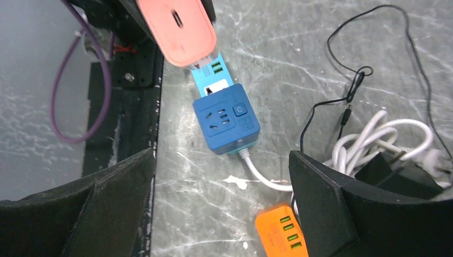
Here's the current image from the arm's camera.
Which is safer from a crop that removes the bottom part of the photo, the orange power strip @ (280, 233) or the plug @ (179, 29)?
[A] the plug [B] the orange power strip
A

Which direction, left or right from the camera's perspective, does the plug @ (179, 29) travel if someone pushes it directly away from the orange power strip @ (280, 233)?
[A] left [B] right
A

If a point cloud filter discards everything beyond a cutoff distance, which of the orange power strip @ (280, 233) or the plug @ (179, 29) could survive while the other is cut?
[A] the orange power strip [B] the plug
B

Suppose the image were accidentally flipped horizontally. Would the plug @ (179, 29) then show up to the right or left of the orange power strip @ (280, 233)?
[A] left [B] right
B

A robot must accept the correct claim about distance to the camera. Which does it accept: the plug @ (179, 29) is nearer or the orange power strip @ (280, 233) is nearer?
[A] the plug is nearer [B] the orange power strip is nearer
A

